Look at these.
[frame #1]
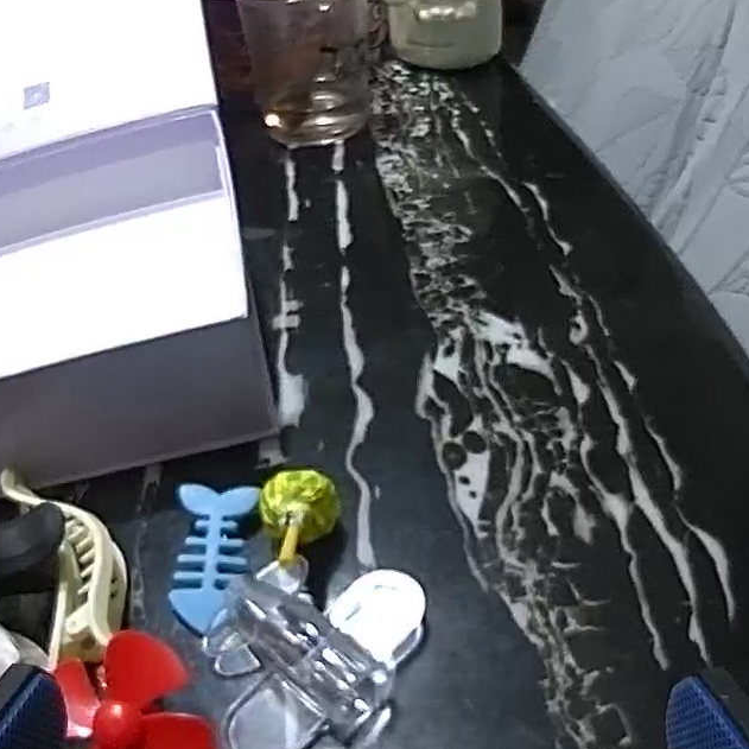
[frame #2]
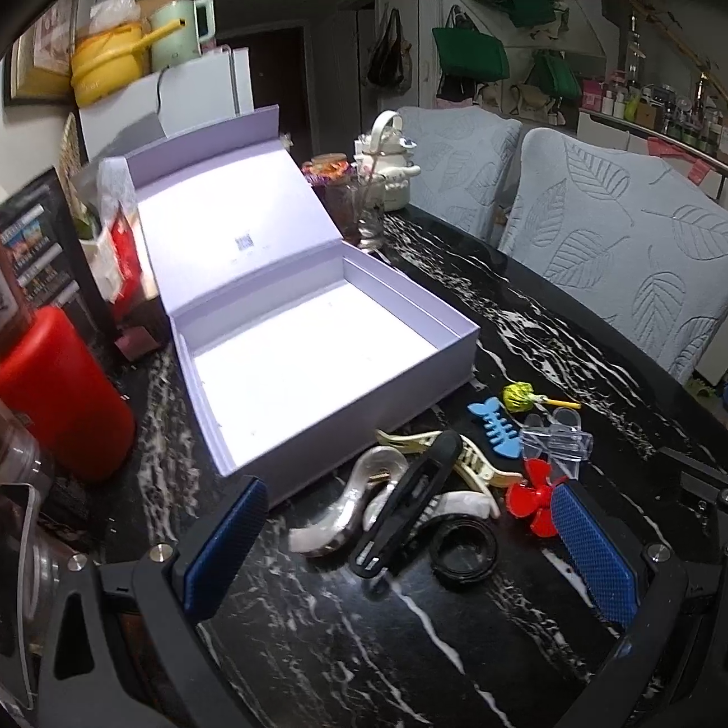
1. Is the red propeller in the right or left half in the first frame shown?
Left.
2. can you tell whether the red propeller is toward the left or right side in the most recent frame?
Right.
